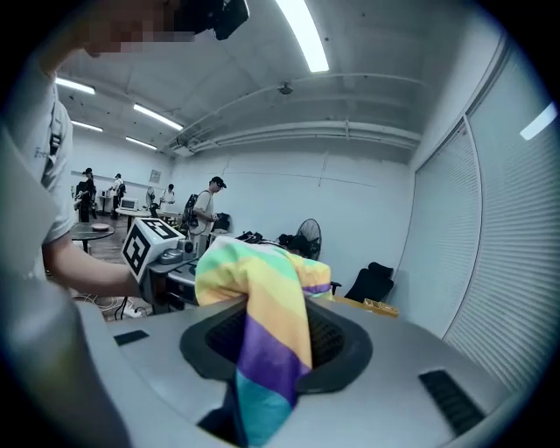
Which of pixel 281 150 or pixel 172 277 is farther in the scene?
pixel 281 150

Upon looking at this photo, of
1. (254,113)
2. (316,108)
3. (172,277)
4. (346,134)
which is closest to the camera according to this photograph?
(172,277)

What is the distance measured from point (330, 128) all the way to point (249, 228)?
220.6 cm

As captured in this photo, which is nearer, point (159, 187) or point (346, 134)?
point (346, 134)

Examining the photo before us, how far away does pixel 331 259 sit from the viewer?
6.144 feet

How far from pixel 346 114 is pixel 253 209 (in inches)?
93.39

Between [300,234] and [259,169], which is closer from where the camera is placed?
[300,234]

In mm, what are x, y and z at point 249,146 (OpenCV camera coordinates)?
(-688, -1890, 2770)

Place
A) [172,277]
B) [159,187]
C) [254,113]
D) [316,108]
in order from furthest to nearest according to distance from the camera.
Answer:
1. [159,187]
2. [254,113]
3. [316,108]
4. [172,277]

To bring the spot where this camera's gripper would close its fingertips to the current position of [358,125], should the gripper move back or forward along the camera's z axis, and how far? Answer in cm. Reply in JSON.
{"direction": "forward", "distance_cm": 117.7}

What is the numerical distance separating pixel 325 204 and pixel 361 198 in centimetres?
54.6

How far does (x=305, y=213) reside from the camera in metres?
2.107

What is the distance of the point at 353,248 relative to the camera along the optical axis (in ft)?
5.696

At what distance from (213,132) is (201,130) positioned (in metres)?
0.328

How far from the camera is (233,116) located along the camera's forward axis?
2.448 meters

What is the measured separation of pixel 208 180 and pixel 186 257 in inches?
151.77

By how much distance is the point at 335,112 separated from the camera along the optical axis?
1.669 meters

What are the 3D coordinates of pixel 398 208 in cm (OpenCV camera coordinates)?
(166.1, -25.9, 146.0)

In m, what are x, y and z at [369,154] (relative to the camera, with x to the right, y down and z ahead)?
(1.431, -1.154, 1.693)

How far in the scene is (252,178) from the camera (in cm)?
264.3

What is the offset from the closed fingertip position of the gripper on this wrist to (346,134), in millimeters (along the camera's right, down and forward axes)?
(928, -1337, 1379)

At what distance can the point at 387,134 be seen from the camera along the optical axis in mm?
1222

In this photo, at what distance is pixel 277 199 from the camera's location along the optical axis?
92.44 inches

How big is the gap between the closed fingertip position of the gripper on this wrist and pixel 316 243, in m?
1.745

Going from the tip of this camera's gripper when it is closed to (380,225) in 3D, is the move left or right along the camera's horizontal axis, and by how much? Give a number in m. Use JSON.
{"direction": "right", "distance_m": 1.412}

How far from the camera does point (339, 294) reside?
1751 mm

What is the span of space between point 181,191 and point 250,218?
11.700ft
